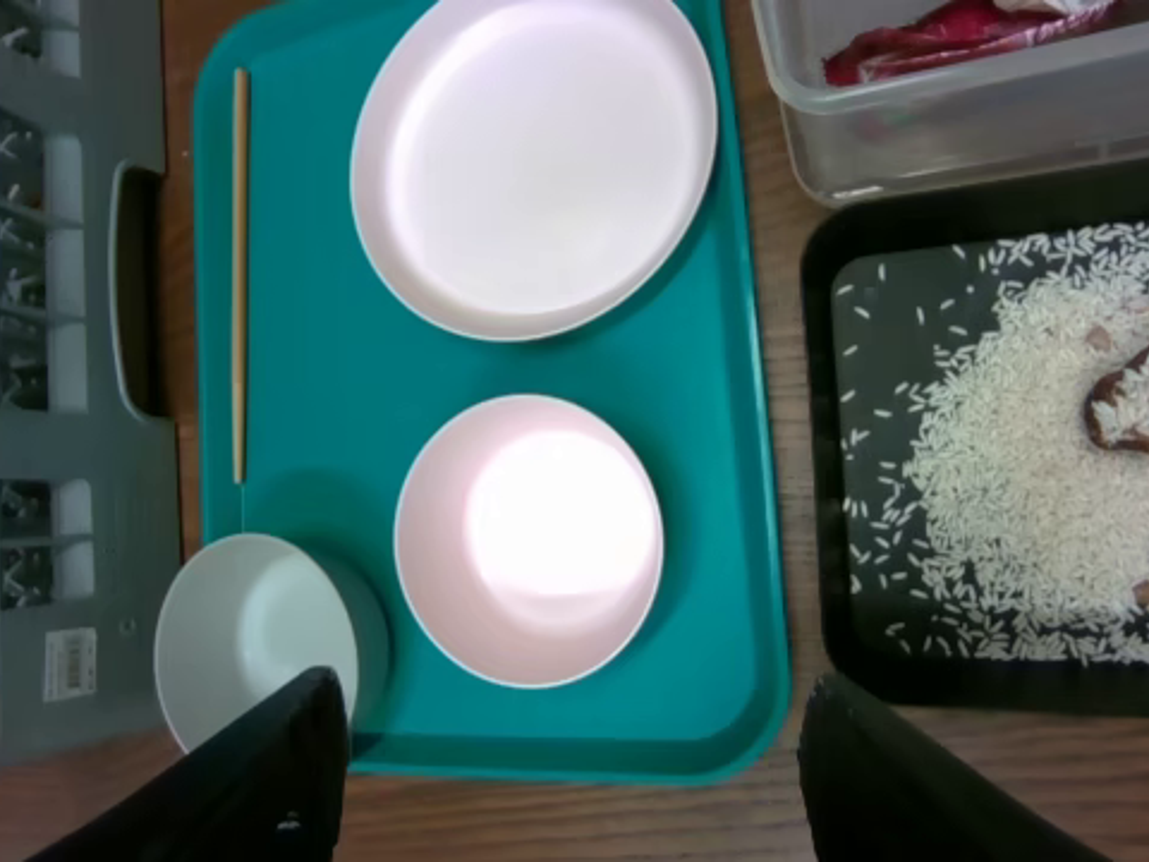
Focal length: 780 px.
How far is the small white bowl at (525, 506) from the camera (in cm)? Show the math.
True size ≈ 12.2 cm
Edge pixels: (529, 396), (529, 686)
Size in pixels = 686 − 396 = 290 px
Depth = focal length × true size ÷ size in pixels = 780 × 12.2 ÷ 290 = 32.8 cm
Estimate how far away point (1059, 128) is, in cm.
26.4
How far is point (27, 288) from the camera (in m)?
0.389
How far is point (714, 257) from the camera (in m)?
0.350
